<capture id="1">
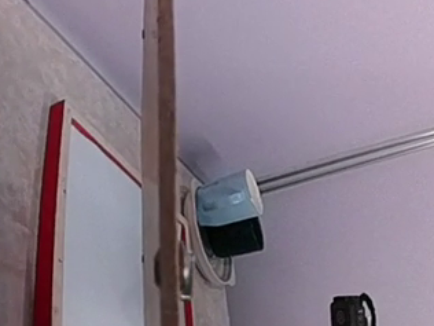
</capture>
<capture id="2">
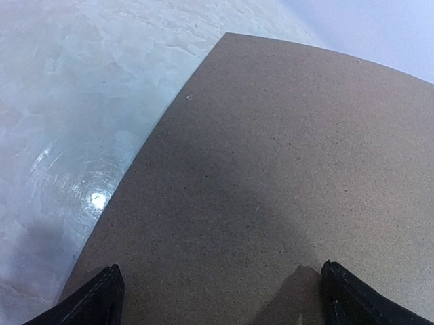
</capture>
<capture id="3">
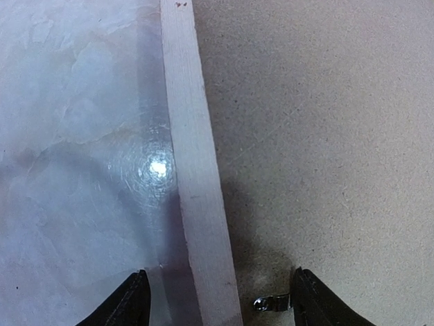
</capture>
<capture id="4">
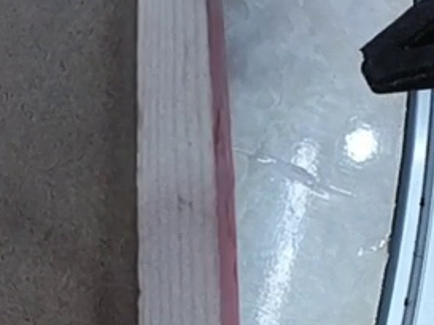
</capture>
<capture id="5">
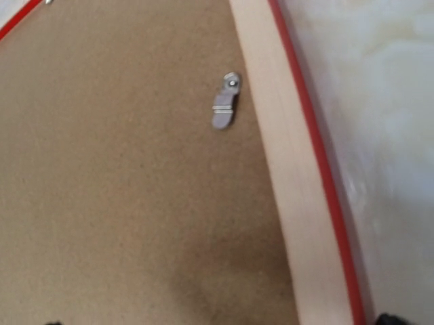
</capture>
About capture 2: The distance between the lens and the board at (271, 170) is 12.2cm.
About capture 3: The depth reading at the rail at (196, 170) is 8.9cm.
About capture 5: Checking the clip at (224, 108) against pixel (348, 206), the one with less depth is pixel (348, 206).
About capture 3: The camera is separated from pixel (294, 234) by 10.1cm.
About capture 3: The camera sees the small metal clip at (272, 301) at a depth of 9.5cm.
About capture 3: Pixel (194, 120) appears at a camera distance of 9.1cm.
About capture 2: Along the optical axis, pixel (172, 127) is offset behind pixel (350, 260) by 6.6cm.
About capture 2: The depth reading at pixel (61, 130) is 12.0cm.
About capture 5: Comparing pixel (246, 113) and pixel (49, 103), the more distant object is pixel (49, 103).
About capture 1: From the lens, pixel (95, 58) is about 67.7cm away.
